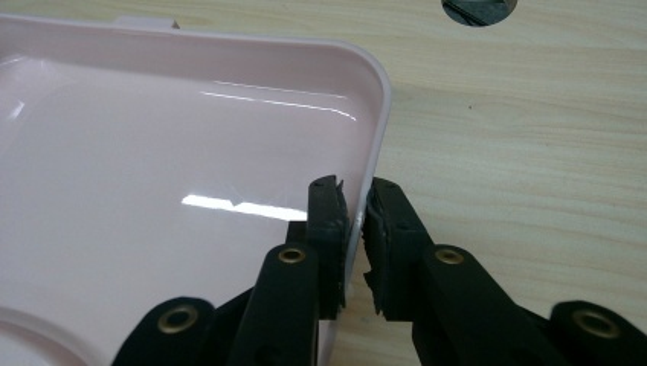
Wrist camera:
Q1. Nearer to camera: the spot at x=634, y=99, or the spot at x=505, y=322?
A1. The spot at x=505, y=322.

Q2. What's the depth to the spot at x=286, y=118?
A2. 17.4 centimetres.

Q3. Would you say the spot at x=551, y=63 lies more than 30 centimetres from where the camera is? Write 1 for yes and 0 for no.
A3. 0

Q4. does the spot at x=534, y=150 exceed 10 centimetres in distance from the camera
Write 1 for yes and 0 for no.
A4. 1

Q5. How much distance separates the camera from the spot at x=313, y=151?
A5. 16.7 centimetres.

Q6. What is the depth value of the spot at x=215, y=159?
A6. 17.8 centimetres.

